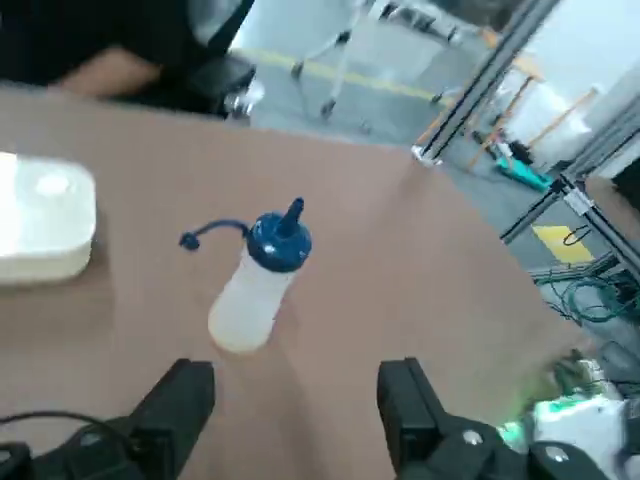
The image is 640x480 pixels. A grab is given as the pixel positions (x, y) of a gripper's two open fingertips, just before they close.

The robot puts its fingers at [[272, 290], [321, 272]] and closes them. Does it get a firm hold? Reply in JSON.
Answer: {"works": false, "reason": "slips"}

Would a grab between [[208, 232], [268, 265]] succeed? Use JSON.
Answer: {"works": false, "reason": "slips"}

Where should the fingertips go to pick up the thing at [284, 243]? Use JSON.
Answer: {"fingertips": [[255, 214], [314, 246]]}

